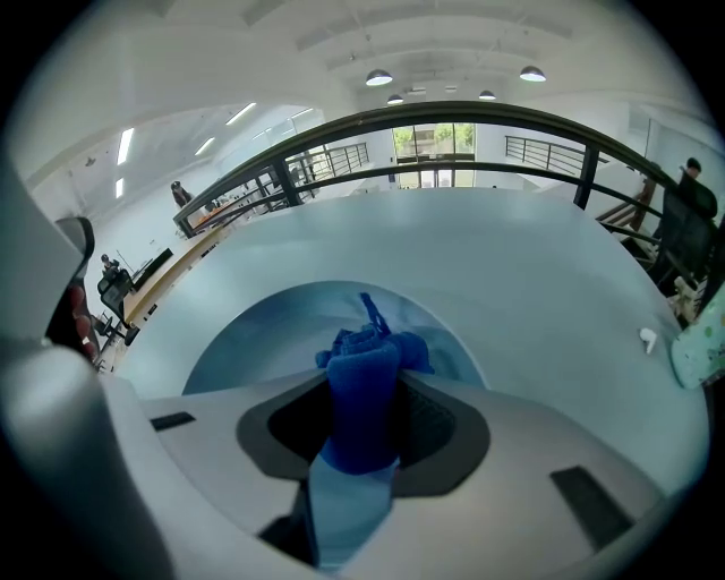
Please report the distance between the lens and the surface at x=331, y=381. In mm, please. 82
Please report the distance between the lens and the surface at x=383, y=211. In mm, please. 378
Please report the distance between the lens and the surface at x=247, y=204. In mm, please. 913
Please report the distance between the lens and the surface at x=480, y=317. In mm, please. 145
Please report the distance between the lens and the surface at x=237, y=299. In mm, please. 247
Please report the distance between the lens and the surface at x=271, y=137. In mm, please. 3673
